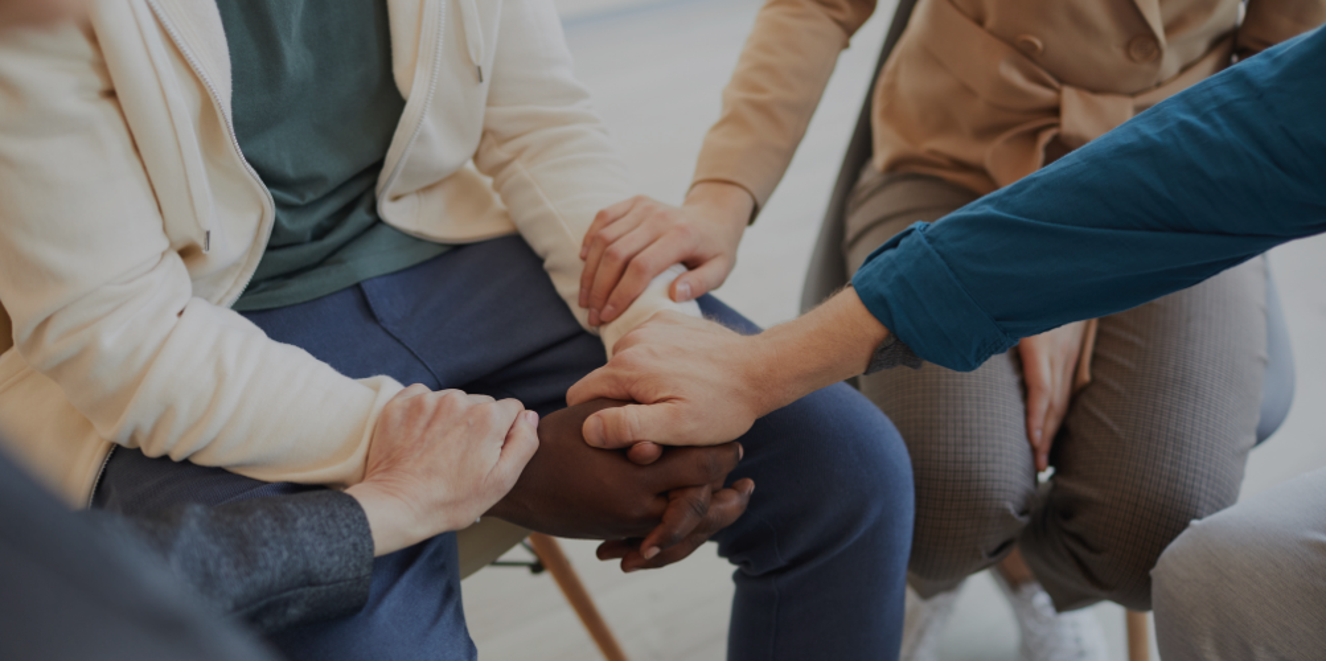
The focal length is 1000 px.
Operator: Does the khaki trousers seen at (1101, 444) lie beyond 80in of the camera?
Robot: Nope
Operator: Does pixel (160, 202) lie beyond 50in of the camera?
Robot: Nope
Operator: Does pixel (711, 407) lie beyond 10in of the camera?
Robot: Yep
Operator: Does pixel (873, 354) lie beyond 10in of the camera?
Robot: Yep
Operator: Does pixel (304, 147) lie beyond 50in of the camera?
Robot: Nope
